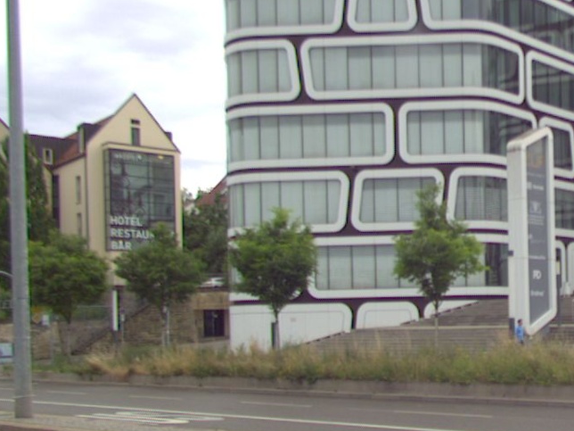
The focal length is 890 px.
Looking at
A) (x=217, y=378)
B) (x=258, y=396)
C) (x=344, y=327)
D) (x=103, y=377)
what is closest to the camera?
(x=258, y=396)

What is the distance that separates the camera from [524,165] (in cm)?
3731

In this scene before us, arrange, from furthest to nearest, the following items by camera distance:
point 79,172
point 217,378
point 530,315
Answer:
1. point 79,172
2. point 530,315
3. point 217,378

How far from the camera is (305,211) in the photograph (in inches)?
1971

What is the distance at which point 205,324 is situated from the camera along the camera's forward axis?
255 feet

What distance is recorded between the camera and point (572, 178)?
5288 cm

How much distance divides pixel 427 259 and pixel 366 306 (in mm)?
21920

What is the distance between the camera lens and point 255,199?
50.9 metres

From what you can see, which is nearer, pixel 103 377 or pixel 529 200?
pixel 529 200

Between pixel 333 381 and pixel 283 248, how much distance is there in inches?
263

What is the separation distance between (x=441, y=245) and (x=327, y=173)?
23.9 metres

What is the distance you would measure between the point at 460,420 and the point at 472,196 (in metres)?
30.7

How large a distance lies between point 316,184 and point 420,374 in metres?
25.0

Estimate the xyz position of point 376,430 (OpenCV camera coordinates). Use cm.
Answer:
(162, 384, 1619)

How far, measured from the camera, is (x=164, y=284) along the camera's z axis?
132 feet

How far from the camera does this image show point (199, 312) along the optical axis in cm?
7555

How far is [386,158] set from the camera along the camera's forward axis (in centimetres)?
4909

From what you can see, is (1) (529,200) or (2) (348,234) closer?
(1) (529,200)

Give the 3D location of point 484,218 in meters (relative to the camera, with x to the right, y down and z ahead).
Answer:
(10.67, 0.01, 47.95)

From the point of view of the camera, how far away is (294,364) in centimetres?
3320

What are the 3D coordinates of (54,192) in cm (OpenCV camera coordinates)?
(-1972, -166, 8508)

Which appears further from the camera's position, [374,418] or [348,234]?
[348,234]

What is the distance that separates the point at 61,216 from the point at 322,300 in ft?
133
